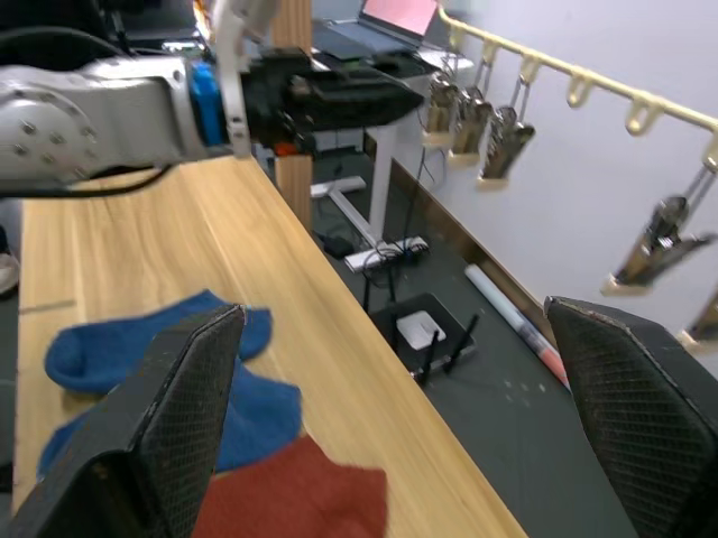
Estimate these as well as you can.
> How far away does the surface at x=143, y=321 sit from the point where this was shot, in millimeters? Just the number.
400
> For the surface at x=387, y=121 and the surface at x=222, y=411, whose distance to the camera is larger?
surface at x=387, y=121
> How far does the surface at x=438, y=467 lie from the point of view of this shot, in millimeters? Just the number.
317
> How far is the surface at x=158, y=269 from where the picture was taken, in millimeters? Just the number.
469
